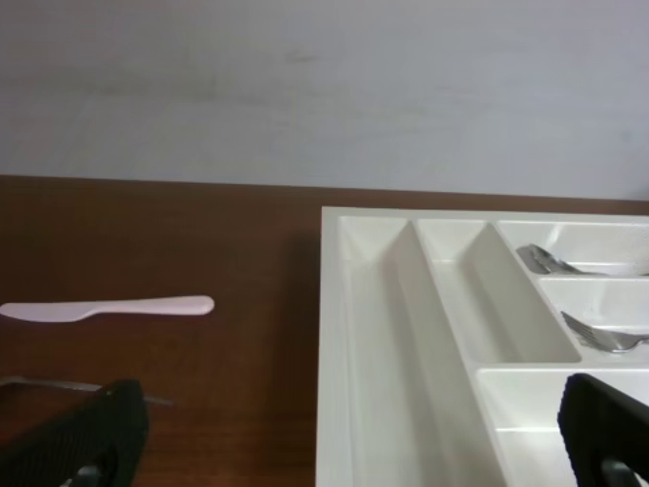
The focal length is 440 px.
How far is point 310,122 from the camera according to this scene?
1.897 ft

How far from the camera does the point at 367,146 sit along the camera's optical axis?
592 millimetres

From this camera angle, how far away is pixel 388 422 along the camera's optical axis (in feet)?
0.953

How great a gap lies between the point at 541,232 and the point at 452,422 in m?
0.253

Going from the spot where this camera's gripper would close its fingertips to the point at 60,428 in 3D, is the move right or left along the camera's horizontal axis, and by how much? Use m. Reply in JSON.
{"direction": "left", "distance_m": 0.048}

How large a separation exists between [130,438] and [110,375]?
259mm

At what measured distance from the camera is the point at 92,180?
61.5 cm

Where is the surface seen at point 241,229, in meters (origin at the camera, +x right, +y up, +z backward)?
(-0.093, 0.016, -0.506)

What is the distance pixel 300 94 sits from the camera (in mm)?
561

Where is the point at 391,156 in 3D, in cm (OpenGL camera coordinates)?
(9.3, 12.0, -59.7)

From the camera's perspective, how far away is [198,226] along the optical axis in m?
0.510

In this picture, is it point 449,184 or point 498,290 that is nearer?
point 498,290

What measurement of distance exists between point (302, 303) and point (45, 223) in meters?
0.320

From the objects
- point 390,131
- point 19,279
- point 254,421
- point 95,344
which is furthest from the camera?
point 390,131

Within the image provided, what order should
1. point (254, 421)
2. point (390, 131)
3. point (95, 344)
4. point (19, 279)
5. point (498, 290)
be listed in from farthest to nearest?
point (390, 131) > point (19, 279) > point (498, 290) > point (95, 344) > point (254, 421)

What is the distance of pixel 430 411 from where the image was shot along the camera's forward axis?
29.7 centimetres

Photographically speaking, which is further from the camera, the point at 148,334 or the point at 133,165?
the point at 133,165

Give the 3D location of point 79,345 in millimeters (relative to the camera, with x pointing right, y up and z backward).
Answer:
(-185, -77, -345)

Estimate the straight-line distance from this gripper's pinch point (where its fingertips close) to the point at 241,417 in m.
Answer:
0.220

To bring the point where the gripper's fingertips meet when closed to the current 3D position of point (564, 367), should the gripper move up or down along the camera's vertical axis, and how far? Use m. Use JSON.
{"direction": "down", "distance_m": 0.044}

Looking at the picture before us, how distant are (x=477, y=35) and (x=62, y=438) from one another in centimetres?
58.1

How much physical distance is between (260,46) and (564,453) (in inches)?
20.24

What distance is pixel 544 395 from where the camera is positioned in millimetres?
271

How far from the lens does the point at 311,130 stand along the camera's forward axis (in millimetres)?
583

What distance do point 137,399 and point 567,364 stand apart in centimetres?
26.4

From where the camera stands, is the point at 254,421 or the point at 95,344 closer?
the point at 254,421

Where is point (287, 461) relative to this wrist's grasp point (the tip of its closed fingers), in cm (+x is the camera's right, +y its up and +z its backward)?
(-2.8, -9.7, -16.9)
